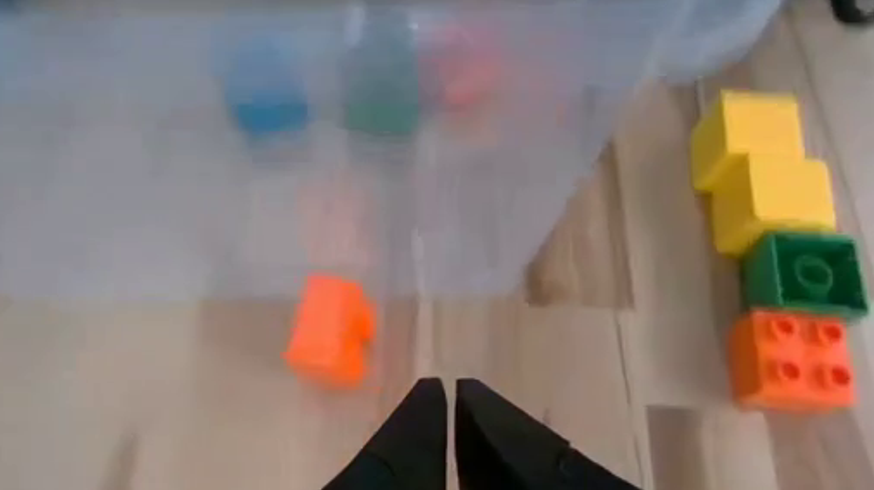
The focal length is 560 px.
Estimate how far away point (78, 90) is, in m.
0.280
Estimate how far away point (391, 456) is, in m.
0.072
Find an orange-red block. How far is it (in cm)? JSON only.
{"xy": [791, 358], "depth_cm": 19.9}
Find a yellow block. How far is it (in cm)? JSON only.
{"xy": [762, 166], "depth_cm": 21.9}
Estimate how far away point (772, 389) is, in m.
0.197
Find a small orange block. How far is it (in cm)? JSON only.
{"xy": [330, 330], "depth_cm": 19.6}
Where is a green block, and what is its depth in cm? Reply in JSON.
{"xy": [805, 273], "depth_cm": 21.2}
